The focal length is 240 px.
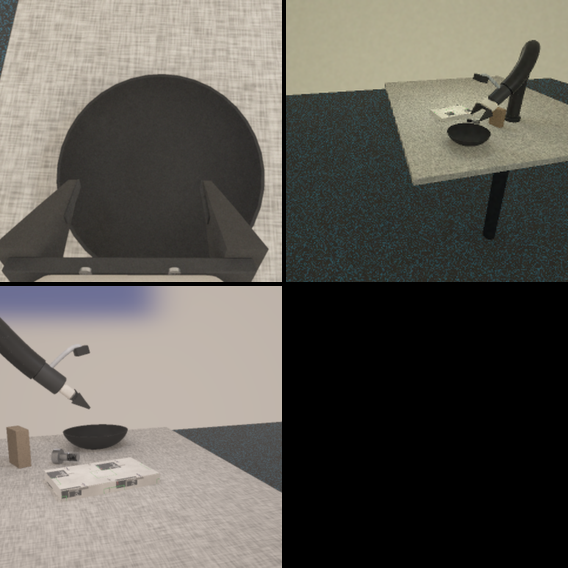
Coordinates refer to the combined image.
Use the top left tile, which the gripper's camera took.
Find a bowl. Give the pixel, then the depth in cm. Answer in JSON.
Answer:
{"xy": [157, 167], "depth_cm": 25.9}

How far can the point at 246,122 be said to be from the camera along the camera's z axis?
217 mm

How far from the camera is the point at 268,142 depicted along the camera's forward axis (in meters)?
0.258

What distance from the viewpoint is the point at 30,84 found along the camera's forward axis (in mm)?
303

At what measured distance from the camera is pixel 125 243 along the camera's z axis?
0.740 feet

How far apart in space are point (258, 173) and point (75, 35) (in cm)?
27.6

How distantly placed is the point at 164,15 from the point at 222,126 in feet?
0.573

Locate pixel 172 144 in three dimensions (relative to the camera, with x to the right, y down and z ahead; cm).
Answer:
(3.6, 0.4, 26.4)

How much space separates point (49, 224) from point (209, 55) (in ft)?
0.870

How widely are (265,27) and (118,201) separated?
0.931 ft

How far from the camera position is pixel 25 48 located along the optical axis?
0.316 m

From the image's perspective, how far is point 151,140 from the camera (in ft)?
0.876

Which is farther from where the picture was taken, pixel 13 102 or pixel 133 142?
pixel 13 102

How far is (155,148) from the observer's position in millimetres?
264

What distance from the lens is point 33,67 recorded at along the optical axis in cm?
30.9

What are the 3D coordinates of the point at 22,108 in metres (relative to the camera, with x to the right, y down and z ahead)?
(-0.142, -0.039, 0.296)
